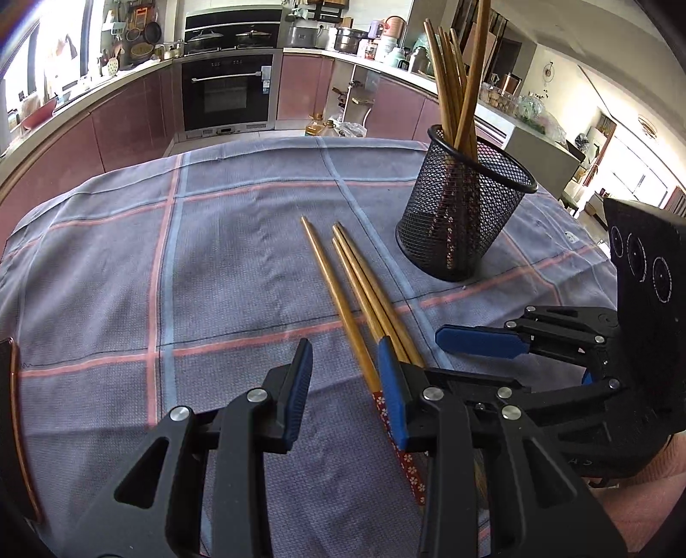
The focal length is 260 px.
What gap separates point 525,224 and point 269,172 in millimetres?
329

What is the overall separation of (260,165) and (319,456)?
0.259 metres

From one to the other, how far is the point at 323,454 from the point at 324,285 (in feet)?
0.345

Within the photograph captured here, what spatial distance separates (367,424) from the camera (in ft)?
0.401

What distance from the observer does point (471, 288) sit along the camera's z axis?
19.9 centimetres

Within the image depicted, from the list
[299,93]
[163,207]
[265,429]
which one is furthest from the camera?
[299,93]

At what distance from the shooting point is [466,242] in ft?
0.570

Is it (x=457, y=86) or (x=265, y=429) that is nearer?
(x=265, y=429)

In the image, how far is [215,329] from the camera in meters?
0.138

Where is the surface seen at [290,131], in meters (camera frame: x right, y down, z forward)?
(-0.492, -1.301, 2.069)

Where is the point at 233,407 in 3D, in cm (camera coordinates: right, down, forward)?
(-3.5, 4.1, 7.1)

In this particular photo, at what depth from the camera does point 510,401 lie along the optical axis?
0.288 ft

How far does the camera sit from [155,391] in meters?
0.104

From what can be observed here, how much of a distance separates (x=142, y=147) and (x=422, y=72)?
157.8cm

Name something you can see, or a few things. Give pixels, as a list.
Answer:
- mesh cup (463, 215)

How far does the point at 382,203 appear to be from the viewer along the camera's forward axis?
0.251 meters

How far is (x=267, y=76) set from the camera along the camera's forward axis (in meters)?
1.625
